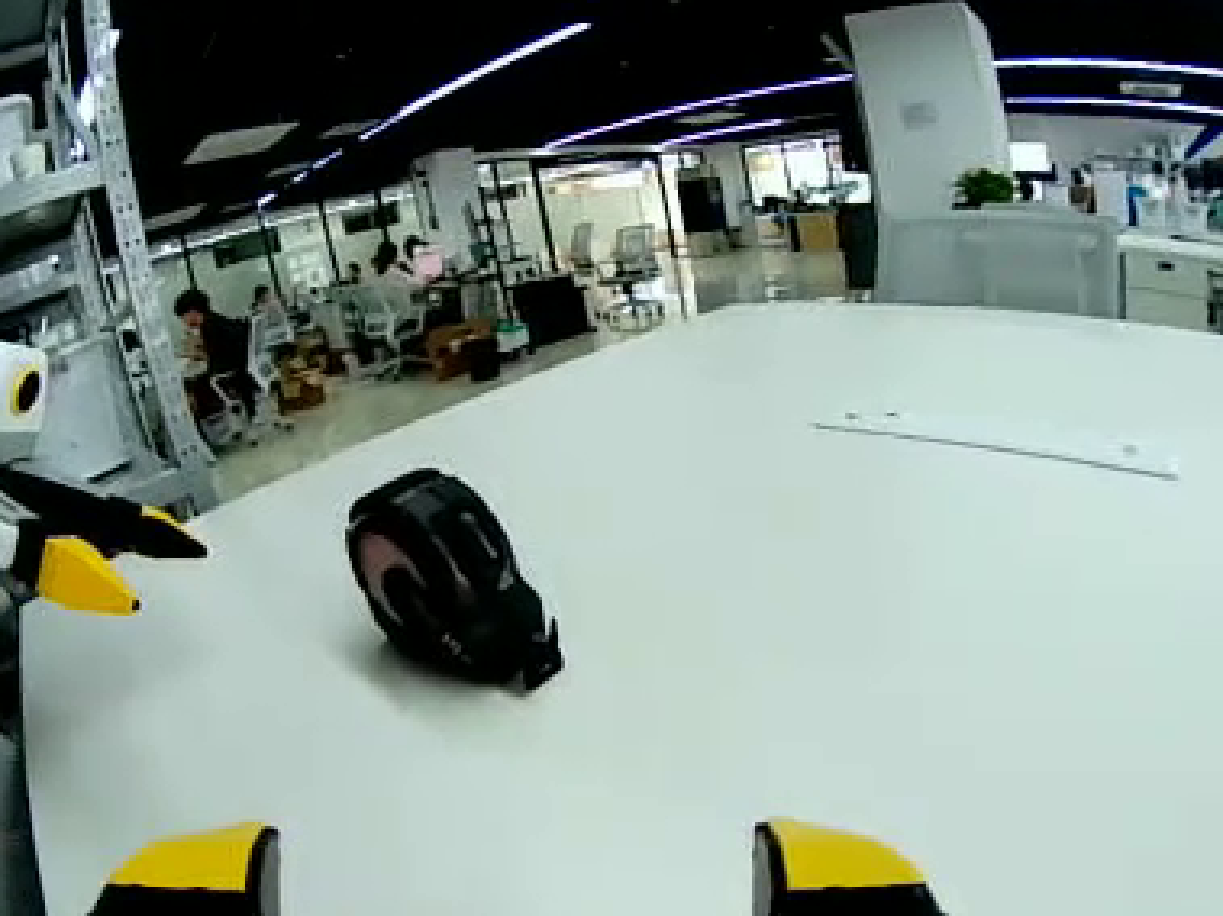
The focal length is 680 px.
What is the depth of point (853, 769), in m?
0.20
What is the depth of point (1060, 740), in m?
0.17
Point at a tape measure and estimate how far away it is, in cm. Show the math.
Location: (443, 572)
Opposite edges: (389, 481), (498, 686)
Apparent span = sqrt((498 - 389)**2 + (686 - 481)**2) = 232 px
Real span ~ 10.0 cm
Depth = focal length * real span / apparent span = 680 * 10.0 / 232 = 29.3 cm
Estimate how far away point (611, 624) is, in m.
0.32
